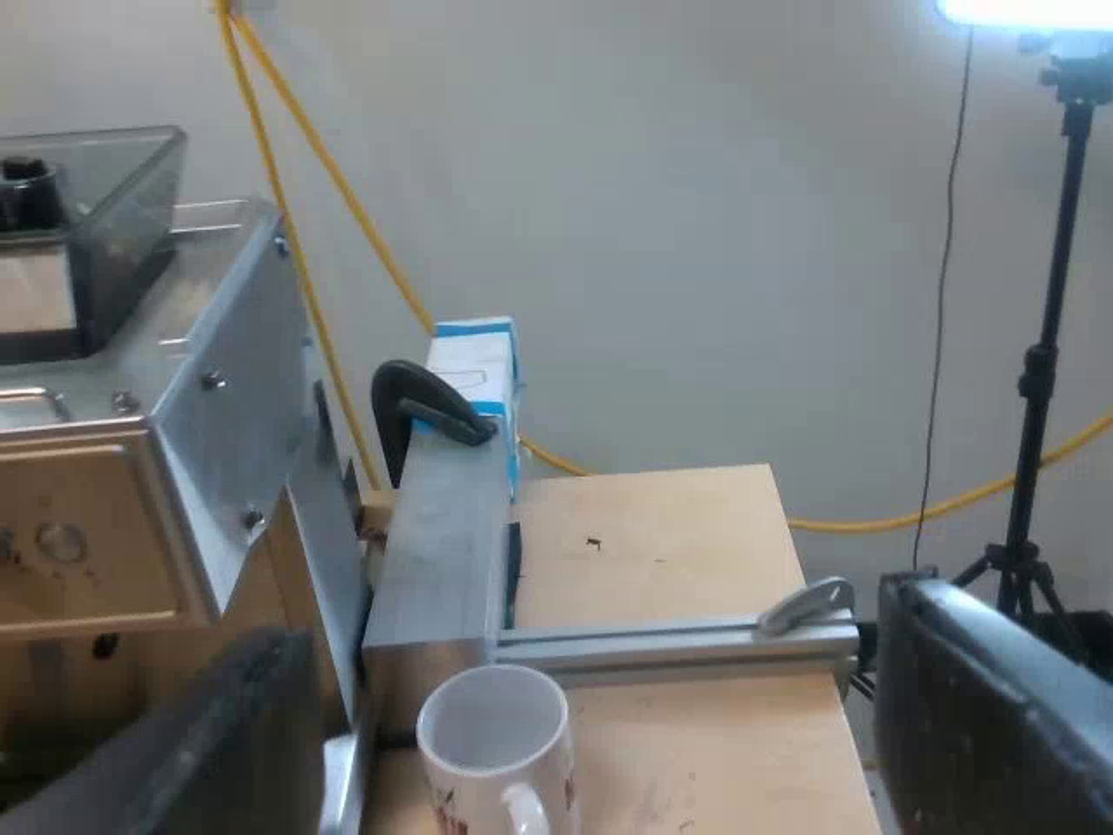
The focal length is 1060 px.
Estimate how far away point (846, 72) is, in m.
1.127
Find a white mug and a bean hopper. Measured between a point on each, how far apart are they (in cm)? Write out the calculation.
White mug: at (501, 738), depth ≈ 60.8 cm
Bean hopper: at (96, 209), depth ≈ 44.1 cm
Gap in the image plane ≈ 30.8 cm
Depth gap = 60.8 - 44.1 = 16.7 cm
Straight-line distance = √(gap in the image plane² + depth gap²) = √(30.8² + 16.7²) = 35.0 cm
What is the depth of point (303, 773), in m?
0.104
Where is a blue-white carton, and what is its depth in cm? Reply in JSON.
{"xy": [472, 374], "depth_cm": 92.3}
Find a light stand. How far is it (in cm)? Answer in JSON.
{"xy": [1044, 347], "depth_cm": 108.6}
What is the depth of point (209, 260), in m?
0.530
